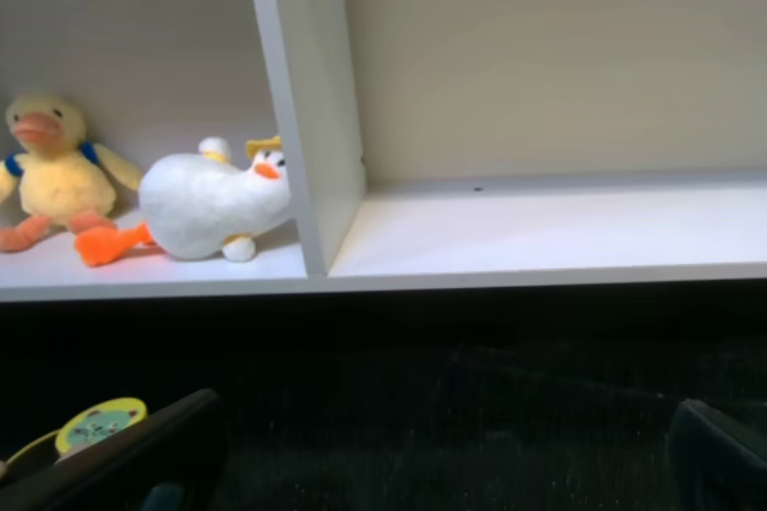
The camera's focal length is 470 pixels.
Q1. What forward distance along the tool axis separates the fingertips from the yellow plush duck?
A1. 28.6 cm

Q2. Which way to the yellow plush duck from the tool tip, left or right?
A2. left

